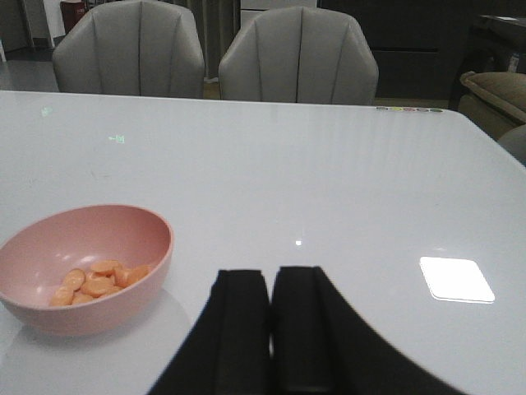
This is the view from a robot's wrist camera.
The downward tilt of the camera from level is 29 deg.
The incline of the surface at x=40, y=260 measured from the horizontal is 62 deg.
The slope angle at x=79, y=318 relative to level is 74 deg.
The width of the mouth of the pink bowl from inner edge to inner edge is 12 cm.
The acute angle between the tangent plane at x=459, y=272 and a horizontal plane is 0 deg.
